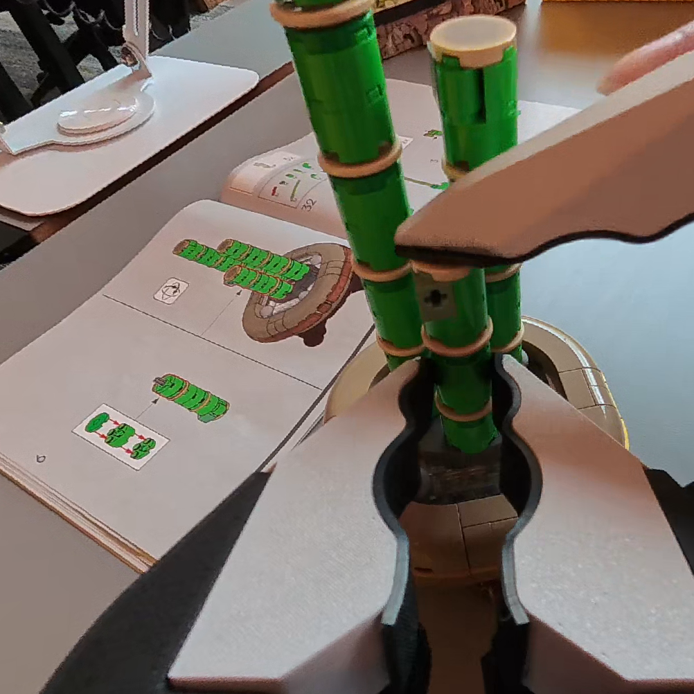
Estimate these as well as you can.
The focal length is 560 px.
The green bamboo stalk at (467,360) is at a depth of five inches.
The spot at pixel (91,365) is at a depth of thirteen inches.
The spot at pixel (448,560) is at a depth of six inches.
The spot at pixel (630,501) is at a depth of three inches.
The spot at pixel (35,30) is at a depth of seventy-four inches.
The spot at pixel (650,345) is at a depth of nine inches.
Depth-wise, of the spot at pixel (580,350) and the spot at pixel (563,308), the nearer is the spot at pixel (580,350).
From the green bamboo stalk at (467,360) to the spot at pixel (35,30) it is eighty-four inches.
